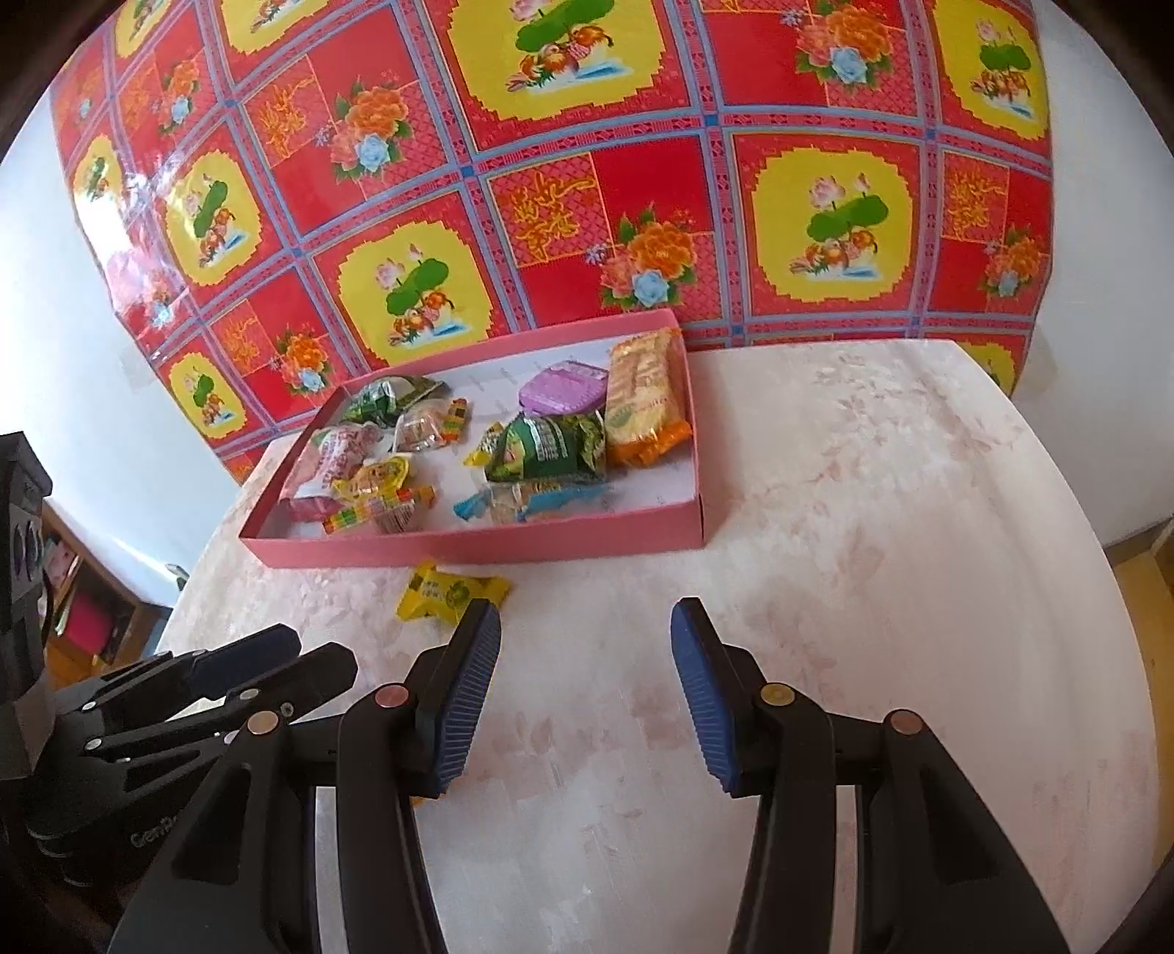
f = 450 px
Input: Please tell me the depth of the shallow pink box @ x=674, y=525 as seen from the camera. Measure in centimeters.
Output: It's 17.6 cm away.
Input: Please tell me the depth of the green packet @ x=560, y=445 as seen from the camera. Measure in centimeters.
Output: It's 20.3 cm away.
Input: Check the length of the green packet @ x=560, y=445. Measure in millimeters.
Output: That's around 52 mm.
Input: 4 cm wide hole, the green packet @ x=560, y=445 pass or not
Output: Yes
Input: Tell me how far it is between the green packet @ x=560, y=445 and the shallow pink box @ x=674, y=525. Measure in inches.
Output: 2.5 in
